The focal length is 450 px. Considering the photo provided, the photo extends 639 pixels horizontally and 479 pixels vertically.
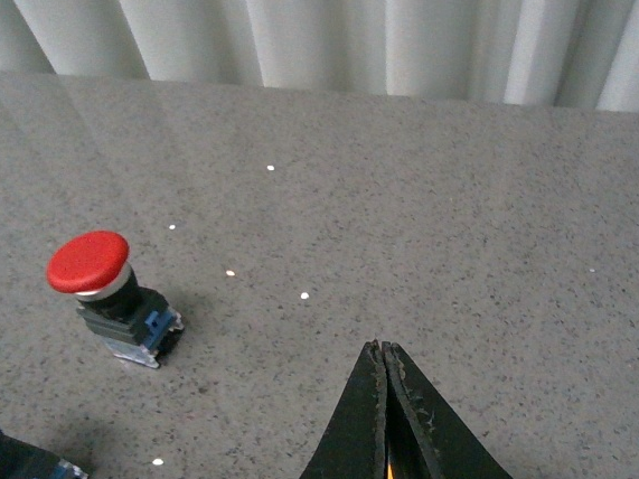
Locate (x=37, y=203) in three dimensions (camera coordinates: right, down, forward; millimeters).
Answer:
(-247, -32, 395)

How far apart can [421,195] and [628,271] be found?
0.464ft

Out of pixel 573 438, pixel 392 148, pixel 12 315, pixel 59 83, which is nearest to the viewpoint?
pixel 573 438

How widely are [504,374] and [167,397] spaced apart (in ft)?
0.590

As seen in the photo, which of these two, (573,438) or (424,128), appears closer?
(573,438)

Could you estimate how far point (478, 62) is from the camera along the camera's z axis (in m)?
0.444

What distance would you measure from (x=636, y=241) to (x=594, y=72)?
209mm

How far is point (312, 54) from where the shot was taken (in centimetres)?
47.8

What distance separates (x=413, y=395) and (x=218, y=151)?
0.371 metres

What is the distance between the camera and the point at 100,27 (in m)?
0.528

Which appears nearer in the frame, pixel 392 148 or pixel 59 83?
pixel 392 148

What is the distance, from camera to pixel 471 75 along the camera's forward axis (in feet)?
1.483

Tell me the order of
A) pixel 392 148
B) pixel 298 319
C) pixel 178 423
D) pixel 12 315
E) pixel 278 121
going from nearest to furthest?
pixel 178 423
pixel 298 319
pixel 12 315
pixel 392 148
pixel 278 121

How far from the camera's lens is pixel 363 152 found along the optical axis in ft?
1.255

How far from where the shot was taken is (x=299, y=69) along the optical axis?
19.20 inches

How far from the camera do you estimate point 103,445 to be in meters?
0.226

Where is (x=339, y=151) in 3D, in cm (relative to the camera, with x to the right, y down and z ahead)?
(1.8, -7.6, 38.9)

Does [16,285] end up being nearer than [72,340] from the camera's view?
No

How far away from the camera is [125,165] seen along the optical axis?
0.419 m

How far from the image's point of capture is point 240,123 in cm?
44.7

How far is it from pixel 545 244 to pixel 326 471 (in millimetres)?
266

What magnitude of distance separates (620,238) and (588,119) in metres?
0.147

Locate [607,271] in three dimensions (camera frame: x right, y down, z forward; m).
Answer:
(0.173, 0.019, 0.261)
